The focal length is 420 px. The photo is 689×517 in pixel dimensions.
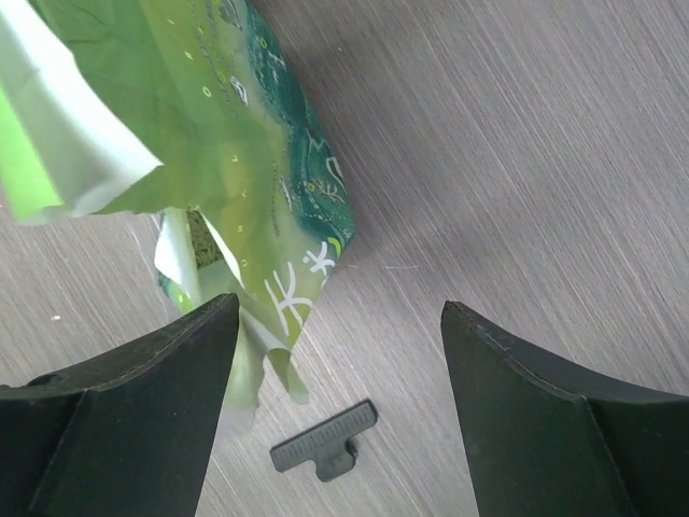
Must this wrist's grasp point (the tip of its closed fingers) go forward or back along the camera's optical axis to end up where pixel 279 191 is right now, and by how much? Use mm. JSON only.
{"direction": "forward", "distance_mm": 51}

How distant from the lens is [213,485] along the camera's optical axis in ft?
1.252

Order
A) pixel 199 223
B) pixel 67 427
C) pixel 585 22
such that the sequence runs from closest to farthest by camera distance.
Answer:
pixel 67 427 < pixel 199 223 < pixel 585 22

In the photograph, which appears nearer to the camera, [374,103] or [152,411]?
[152,411]

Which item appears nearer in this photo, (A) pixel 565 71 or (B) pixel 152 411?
(B) pixel 152 411

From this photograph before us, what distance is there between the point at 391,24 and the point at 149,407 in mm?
360

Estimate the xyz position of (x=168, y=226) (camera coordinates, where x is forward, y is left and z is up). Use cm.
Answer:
(12.7, 5.4, 0.9)

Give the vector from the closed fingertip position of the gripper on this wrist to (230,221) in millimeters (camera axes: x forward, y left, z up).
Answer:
(4, 39, 31)

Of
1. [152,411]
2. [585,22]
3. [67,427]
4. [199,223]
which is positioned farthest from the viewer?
[585,22]

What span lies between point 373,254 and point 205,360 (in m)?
0.256

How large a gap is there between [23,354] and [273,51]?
0.356 meters

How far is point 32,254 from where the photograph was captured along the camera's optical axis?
375 mm

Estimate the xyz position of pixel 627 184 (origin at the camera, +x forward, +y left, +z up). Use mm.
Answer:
(353, -238, 62)

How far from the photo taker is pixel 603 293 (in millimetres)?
359

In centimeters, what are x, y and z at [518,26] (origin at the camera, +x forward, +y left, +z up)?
(34.9, -14.4, 19.4)

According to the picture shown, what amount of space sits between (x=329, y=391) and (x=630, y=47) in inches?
15.21

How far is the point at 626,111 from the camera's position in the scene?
1.148 feet

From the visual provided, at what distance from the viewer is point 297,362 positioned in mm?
372

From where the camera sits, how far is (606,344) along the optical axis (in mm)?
362

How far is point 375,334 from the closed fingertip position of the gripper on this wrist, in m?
0.226

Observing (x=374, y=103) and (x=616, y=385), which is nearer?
(x=616, y=385)

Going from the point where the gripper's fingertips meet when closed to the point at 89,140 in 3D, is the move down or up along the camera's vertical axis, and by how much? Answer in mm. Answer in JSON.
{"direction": "up", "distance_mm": 38}

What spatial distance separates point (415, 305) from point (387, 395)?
3.31 inches

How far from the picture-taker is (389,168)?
1.179 ft

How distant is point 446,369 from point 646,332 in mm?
175

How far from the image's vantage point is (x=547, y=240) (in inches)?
14.11

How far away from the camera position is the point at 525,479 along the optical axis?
82 mm
